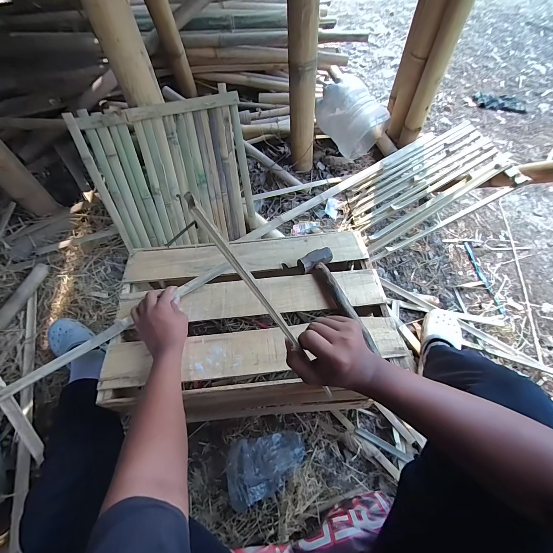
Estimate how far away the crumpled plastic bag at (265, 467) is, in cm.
71.4
